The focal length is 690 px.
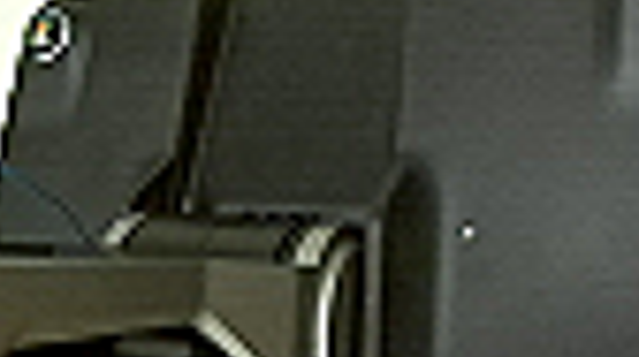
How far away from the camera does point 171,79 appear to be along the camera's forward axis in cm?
59.0

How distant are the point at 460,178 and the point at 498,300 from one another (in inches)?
3.15

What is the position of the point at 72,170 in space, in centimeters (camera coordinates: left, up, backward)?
(22.8, 0.7, -61.4)

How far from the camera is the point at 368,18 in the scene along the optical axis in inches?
22.17

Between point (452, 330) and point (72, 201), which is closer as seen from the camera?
point (452, 330)

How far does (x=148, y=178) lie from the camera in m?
0.57

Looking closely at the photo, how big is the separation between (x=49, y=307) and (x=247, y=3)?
0.44 meters

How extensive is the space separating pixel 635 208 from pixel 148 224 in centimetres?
30.5

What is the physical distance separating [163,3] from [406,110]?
266 mm

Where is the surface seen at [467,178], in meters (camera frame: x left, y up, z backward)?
(-0.095, 0.001, -0.462)

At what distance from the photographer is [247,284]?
364 millimetres

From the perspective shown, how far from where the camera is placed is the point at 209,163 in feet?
1.93

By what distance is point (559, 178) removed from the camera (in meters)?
0.45

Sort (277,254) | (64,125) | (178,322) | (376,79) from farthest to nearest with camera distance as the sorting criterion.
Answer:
(64,125) > (376,79) > (277,254) > (178,322)

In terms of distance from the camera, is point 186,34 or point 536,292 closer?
point 536,292

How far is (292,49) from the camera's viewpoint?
59.0cm

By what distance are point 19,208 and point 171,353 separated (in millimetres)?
350

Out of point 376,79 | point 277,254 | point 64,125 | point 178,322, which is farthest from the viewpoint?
point 64,125

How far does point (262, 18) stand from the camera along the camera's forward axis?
61.5cm

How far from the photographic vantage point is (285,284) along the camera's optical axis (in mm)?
387

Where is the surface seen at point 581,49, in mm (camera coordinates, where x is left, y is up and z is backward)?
(-166, 83, -457)

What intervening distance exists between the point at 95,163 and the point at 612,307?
1.383ft

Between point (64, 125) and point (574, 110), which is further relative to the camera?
point (64, 125)
